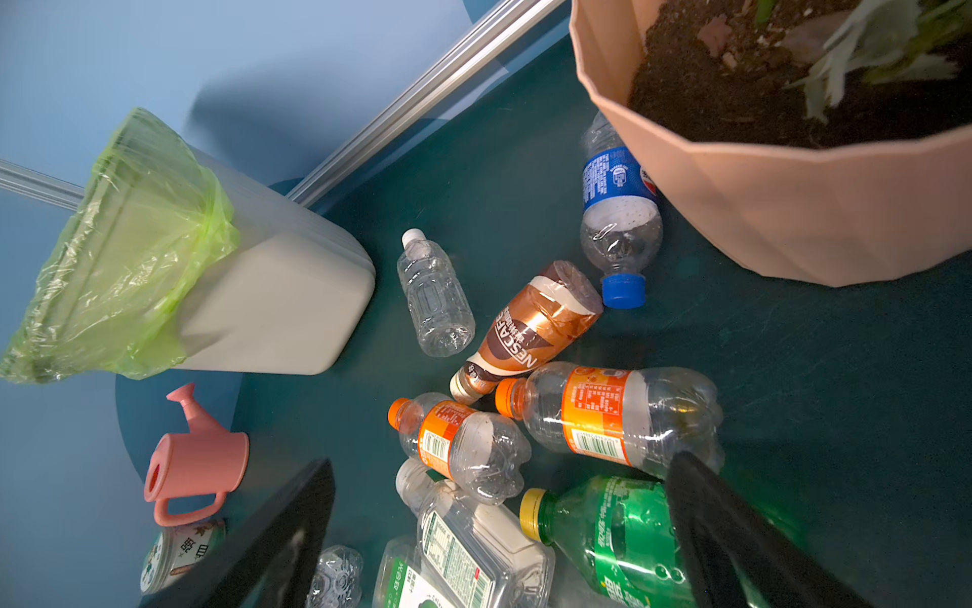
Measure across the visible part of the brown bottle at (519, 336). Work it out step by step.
Real size ≈ 16.6 cm
Endpoints: (451, 392), (589, 280)
Size in the image = sqrt((589 - 451)^2 + (392 - 280)^2) = 178 px
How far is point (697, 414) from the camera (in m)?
0.196
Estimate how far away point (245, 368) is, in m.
0.431
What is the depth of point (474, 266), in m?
0.410
